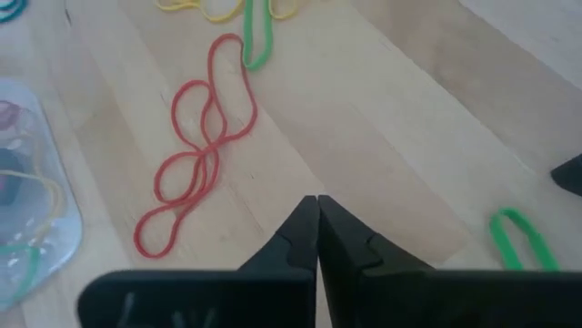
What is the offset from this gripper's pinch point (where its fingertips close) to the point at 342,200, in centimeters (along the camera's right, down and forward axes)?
(2.0, 0.3, 6.7)

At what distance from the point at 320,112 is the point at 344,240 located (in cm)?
13.3

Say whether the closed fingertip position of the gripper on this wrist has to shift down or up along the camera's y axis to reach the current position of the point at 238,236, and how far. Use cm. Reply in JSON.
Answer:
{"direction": "down", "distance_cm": 2.8}

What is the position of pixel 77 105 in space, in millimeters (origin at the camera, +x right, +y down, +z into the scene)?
(-188, -52, 259)

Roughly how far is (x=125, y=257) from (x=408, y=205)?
19.1 centimetres

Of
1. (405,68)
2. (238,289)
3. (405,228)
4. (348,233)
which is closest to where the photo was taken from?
(238,289)

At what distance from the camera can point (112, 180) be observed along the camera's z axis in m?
0.23

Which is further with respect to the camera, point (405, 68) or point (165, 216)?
point (165, 216)

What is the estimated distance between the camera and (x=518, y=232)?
149mm

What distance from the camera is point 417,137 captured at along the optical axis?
174 millimetres

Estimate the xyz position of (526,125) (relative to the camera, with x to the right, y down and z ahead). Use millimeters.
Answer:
(129, -21, 160)

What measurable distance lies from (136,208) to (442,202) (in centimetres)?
20.3

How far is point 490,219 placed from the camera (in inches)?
6.03

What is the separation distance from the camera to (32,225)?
23.4 cm

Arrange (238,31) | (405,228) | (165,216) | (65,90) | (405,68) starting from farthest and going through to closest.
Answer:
(65,90), (238,31), (165,216), (405,68), (405,228)

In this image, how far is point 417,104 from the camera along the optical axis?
17.9cm

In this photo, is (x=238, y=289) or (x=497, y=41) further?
(x=497, y=41)

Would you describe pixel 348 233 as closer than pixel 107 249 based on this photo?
Yes

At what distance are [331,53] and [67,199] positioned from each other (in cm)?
23.2

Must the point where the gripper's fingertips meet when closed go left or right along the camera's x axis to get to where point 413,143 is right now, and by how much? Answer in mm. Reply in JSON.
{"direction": "right", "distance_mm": 62}

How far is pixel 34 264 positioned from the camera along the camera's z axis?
225mm

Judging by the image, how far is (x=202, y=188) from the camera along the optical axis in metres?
0.20

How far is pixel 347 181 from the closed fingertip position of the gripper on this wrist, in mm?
74

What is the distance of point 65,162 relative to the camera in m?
0.25

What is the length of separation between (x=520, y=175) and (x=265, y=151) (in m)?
0.15

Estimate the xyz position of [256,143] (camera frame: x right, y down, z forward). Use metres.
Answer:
(-0.023, -0.014, 0.202)

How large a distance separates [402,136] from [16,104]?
347 millimetres
